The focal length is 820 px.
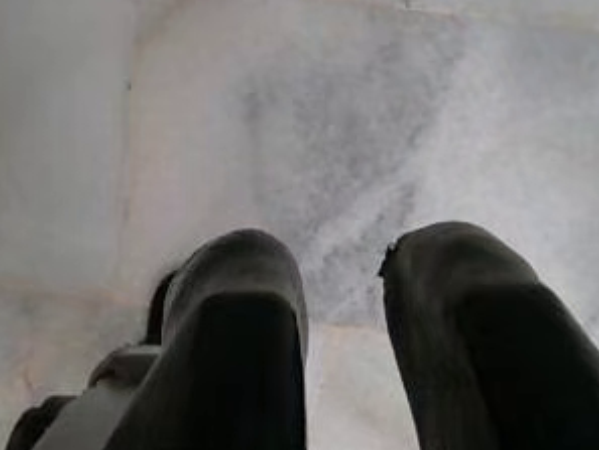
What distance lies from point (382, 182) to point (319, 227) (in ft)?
0.200

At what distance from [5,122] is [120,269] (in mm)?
148

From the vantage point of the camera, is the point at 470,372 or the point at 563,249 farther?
the point at 563,249

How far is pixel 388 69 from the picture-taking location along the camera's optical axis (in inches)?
25.45

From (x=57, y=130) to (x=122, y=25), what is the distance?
9.7cm

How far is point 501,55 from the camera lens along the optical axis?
0.652 meters

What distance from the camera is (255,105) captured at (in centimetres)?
64.1

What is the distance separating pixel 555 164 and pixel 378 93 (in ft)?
0.499

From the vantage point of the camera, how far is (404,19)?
643 millimetres

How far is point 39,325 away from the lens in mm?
643

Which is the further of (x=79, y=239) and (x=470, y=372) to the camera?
(x=79, y=239)

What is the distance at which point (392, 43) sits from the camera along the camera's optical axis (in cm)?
64.5

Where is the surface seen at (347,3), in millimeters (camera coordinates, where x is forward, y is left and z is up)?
(636, -37, 174)

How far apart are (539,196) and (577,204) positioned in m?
0.031

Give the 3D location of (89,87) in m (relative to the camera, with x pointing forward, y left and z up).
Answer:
(0.627, 0.165, 0.108)

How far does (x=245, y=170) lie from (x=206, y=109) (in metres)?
0.057

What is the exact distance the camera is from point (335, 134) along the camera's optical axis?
0.648m

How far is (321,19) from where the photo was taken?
63.6cm

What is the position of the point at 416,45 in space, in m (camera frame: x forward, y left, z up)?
(0.646, -0.091, 0.142)

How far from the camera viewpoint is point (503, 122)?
25.97 inches

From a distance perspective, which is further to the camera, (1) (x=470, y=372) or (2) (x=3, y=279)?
(2) (x=3, y=279)
